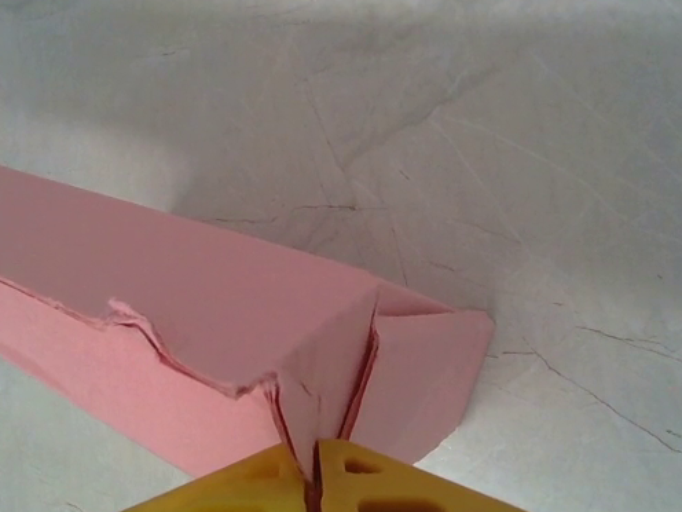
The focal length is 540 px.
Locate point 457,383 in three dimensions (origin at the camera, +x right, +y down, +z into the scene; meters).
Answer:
(0.035, 0.039, 0.166)

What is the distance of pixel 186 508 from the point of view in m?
0.067

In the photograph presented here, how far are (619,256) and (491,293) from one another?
40mm

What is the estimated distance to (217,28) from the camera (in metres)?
0.243

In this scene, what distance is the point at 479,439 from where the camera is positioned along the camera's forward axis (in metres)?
0.185

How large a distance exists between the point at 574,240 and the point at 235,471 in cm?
13.7

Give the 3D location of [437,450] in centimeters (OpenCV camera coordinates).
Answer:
(3.4, 6.8, 19.0)

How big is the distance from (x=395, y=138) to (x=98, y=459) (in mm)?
216

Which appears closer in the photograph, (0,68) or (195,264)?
(195,264)

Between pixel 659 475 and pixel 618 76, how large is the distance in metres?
0.120

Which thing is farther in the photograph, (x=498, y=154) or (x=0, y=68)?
(x=0, y=68)

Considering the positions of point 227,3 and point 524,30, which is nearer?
point 524,30

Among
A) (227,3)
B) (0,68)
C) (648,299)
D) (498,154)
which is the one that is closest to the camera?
(648,299)

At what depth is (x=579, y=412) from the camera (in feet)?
0.564

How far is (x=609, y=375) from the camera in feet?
0.554

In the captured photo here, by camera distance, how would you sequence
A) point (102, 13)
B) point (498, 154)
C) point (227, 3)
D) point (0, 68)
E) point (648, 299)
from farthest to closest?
point (0, 68) → point (102, 13) → point (227, 3) → point (498, 154) → point (648, 299)

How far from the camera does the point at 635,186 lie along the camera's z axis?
0.553 ft

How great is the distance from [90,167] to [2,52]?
0.380 feet

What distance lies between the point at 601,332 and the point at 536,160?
0.058 meters

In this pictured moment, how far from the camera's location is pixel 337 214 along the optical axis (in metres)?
0.212

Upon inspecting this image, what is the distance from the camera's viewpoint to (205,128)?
0.800ft

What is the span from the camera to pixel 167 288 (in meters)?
0.102

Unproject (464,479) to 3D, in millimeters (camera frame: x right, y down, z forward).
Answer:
(42, 77, 186)
